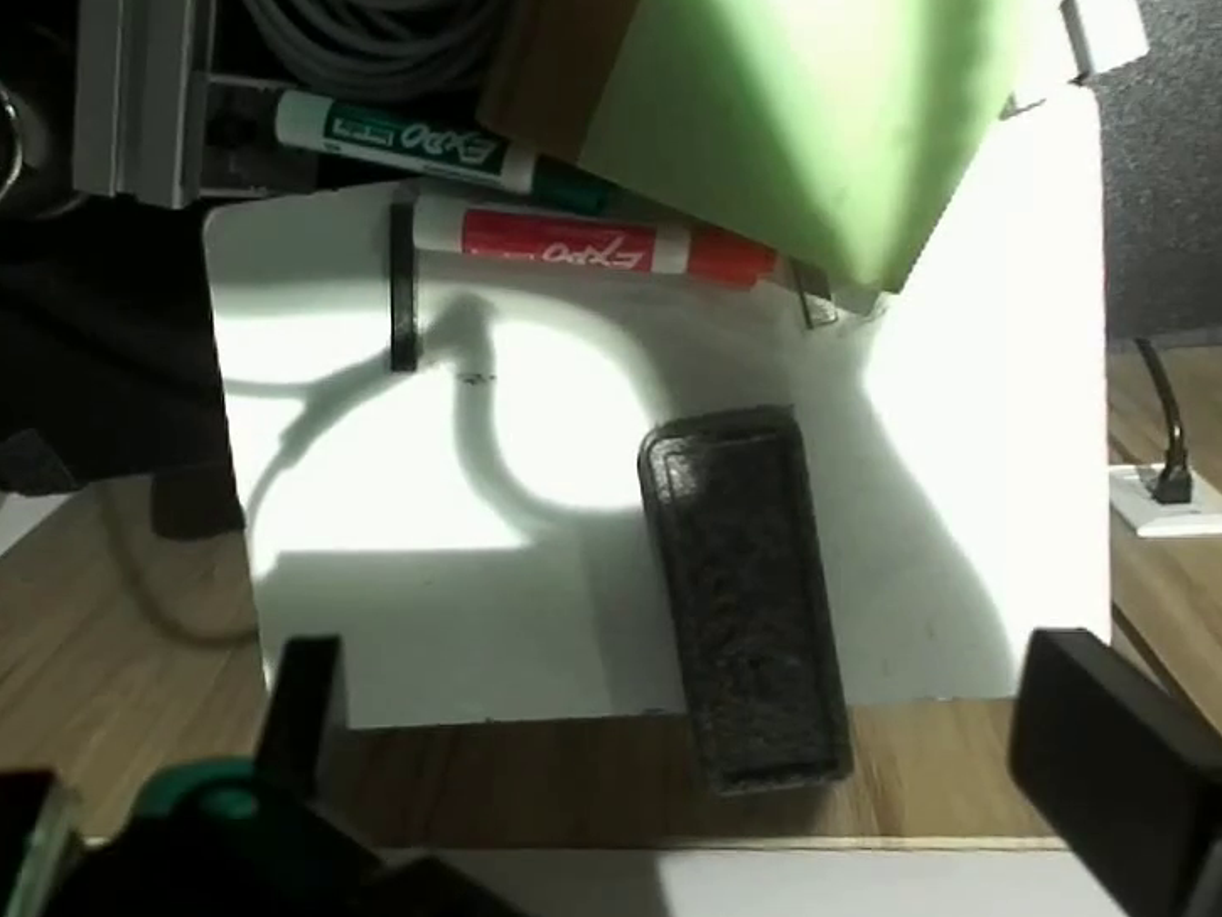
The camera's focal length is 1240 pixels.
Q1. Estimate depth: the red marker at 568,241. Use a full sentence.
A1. Seen from the camera, the red marker at 568,241 lies at a depth of 421 mm.

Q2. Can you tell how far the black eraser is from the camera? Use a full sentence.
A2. The distance from the camera to the black eraser is 426 mm.

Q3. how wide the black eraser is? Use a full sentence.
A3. To grasp the black eraser, the gripper must open about 53 mm.

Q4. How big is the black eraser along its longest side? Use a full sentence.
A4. Measured end to end, the black eraser is approximately 136 mm.

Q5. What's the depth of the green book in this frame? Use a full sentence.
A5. The green book sits 378 mm from the camera.

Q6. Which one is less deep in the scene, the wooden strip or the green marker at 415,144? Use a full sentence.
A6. Of the wooden strip and the green marker at 415,144, the lower depth value goes to the green marker.

